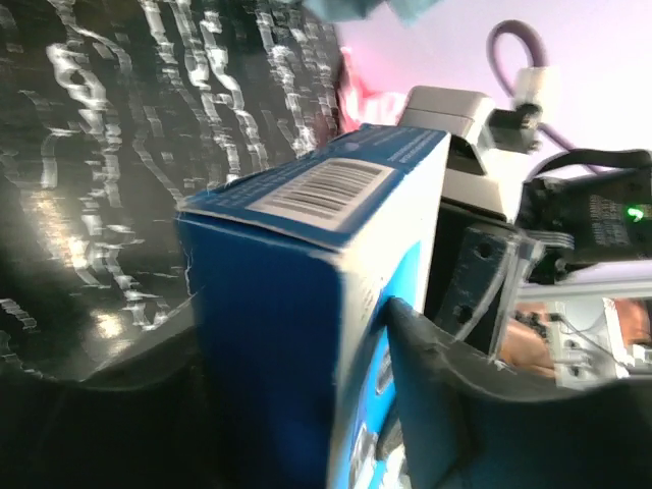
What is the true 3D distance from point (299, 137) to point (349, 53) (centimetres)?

29.3 cm

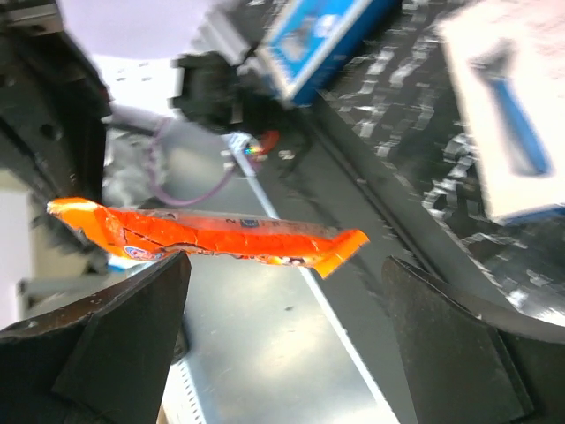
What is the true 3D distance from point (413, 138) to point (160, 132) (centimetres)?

58.8 cm

